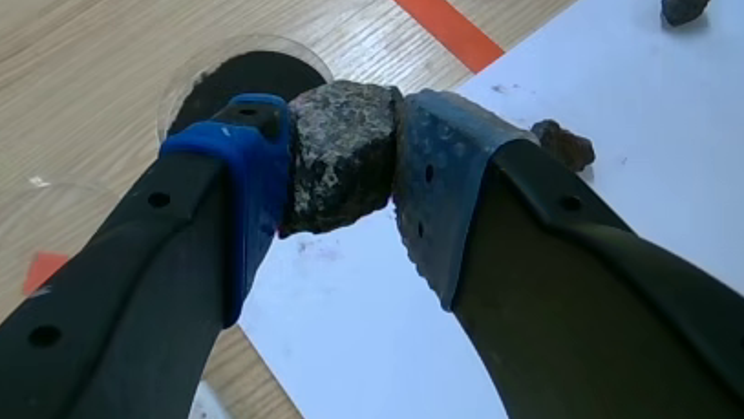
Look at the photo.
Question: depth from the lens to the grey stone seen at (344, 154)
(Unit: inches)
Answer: ~5.5 in

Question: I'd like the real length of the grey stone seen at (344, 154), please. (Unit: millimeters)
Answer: ~30 mm

